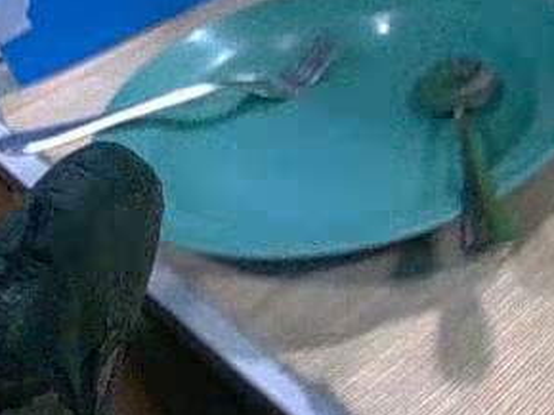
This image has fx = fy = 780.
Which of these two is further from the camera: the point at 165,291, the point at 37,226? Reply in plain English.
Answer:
Of the point at 165,291 and the point at 37,226, the more distant from the viewpoint is the point at 165,291.
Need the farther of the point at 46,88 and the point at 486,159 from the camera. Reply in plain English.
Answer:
Checking the point at 46,88 against the point at 486,159, the farther from the camera turns out to be the point at 46,88.
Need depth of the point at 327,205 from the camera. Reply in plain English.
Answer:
The z-distance from the camera to the point at 327,205 is 32.5 cm.
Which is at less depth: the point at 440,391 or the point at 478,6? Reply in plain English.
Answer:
Of the point at 440,391 and the point at 478,6, the shallower in depth is the point at 440,391.
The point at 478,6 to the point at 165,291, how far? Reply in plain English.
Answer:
Taking depth into account, the point at 478,6 and the point at 165,291 are 20.9 cm apart.
